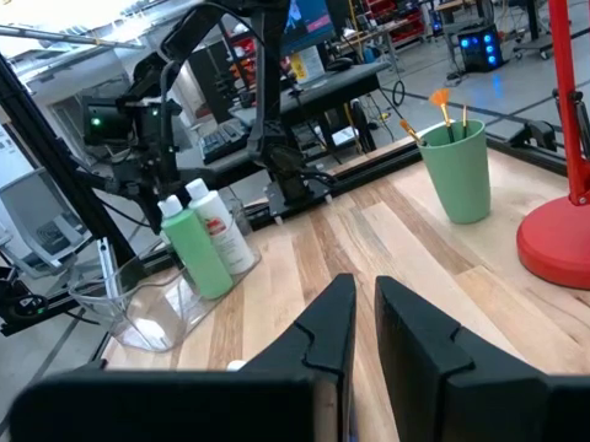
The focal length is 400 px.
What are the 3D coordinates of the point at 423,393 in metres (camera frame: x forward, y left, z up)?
(0.066, -0.022, -0.029)

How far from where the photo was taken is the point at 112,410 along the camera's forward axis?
37mm

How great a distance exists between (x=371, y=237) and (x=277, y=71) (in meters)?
0.358

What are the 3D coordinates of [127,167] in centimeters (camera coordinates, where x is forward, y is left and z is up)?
(63.9, 25.5, 8.2)

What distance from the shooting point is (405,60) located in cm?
547.2

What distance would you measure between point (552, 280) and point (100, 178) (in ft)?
2.406

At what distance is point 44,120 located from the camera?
2.411 ft

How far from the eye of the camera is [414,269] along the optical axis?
0.491m

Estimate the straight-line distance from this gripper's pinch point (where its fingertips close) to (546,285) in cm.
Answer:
35.9

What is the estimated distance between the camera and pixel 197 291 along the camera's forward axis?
673mm

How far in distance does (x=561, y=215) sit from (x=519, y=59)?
16.625ft

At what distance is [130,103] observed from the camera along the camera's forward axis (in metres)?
0.647

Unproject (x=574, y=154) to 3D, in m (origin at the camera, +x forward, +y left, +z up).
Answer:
(0.348, -0.259, 0.062)

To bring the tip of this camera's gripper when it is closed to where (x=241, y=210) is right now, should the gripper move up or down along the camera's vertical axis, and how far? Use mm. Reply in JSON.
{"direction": "up", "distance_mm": 36}

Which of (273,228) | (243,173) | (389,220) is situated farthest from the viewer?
(243,173)

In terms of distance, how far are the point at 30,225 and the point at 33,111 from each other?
9.005 ft

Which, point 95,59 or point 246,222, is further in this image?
point 95,59

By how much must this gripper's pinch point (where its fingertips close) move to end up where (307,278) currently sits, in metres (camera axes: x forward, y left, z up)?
(0.468, 0.001, -0.062)

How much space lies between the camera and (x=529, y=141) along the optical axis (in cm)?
63.0

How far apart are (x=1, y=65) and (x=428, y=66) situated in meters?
5.231

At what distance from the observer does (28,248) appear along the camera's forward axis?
3.195 meters

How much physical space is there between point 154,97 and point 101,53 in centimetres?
482.0

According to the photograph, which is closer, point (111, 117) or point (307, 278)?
point (307, 278)

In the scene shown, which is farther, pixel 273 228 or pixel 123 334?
pixel 273 228

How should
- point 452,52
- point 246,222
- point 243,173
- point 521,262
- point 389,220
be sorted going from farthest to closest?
point 452,52, point 243,173, point 246,222, point 389,220, point 521,262

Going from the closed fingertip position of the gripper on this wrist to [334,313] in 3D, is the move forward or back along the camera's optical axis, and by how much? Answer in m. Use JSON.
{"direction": "back", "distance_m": 0.028}

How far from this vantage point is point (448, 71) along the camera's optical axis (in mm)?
4903
